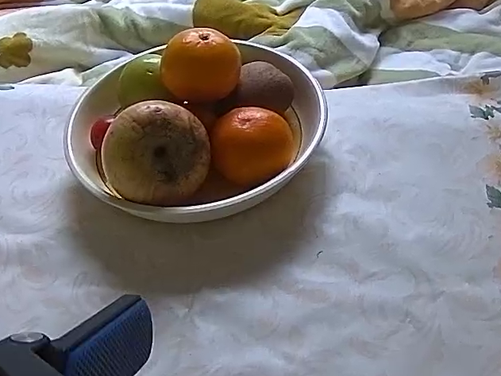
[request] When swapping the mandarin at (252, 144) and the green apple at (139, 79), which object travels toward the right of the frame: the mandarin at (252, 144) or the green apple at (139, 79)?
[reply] the green apple
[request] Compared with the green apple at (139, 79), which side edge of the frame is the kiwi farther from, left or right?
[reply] left
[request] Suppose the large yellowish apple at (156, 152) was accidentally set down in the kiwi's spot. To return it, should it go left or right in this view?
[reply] left
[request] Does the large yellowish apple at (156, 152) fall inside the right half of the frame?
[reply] no
